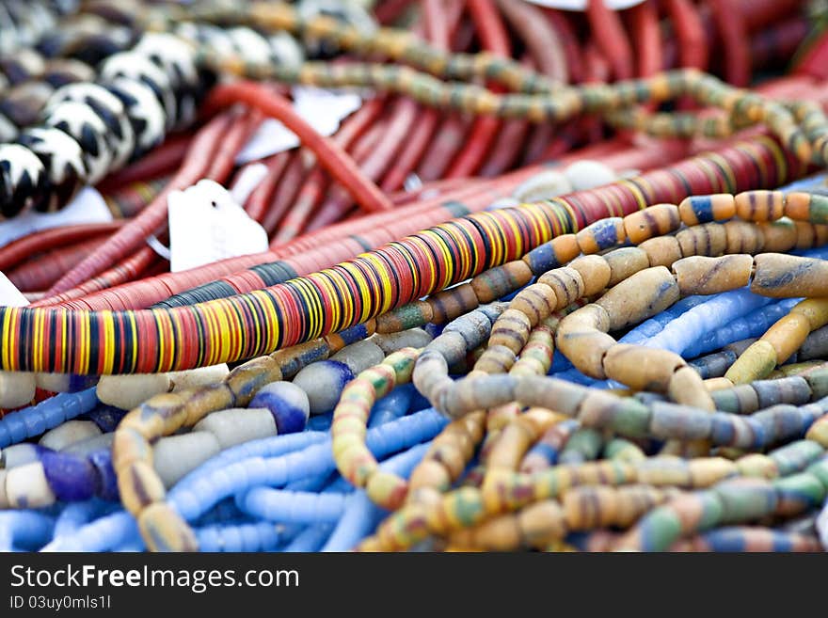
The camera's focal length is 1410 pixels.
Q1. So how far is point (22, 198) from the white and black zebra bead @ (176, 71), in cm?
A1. 7.5 cm.

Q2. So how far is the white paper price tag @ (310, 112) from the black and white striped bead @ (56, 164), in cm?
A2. 8.7 cm.

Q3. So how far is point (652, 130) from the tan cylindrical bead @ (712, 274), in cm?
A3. 10.9 cm.

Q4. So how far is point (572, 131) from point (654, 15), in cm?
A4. 5.8 cm.

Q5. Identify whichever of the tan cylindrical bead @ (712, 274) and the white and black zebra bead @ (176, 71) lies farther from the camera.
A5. The white and black zebra bead.

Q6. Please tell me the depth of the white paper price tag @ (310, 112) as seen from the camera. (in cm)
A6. 44.0 cm.

